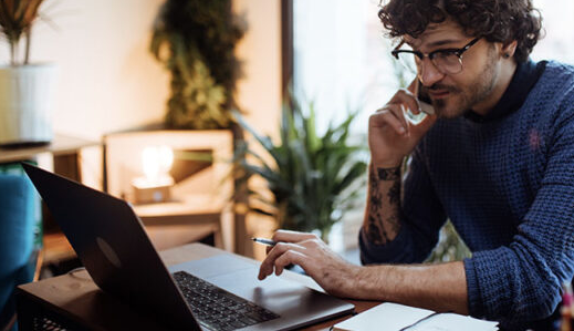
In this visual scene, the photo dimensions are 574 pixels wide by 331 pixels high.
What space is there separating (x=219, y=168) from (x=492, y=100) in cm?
226

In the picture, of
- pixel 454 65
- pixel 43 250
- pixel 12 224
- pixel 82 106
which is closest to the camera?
pixel 454 65

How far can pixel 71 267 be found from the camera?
11.1ft

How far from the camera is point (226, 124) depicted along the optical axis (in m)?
3.95

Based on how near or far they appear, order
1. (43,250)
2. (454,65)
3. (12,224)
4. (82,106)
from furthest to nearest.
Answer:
(82,106) > (43,250) > (12,224) > (454,65)

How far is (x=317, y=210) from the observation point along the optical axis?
329 centimetres

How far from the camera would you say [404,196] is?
1.89 m

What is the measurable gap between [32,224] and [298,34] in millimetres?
1859

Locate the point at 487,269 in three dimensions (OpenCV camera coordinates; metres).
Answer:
(0.37, 0.19, 1.36)

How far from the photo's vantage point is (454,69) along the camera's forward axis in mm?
1589

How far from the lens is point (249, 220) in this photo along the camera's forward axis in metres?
3.94

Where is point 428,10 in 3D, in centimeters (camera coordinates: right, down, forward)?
(31, -34, 159)

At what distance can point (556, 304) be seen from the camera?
1412mm

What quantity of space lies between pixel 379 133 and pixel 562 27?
1.31m

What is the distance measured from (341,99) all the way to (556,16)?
1.21 metres

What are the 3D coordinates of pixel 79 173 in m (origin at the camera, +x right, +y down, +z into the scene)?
(-0.92, 0.03, 3.36)

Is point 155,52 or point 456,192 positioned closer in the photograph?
point 456,192

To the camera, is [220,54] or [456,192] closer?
[456,192]

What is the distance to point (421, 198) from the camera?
6.16 feet

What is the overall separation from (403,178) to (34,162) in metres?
1.68

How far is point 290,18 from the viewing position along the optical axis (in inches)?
146

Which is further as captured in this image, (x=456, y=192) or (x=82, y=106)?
(x=82, y=106)

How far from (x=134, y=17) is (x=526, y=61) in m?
2.60
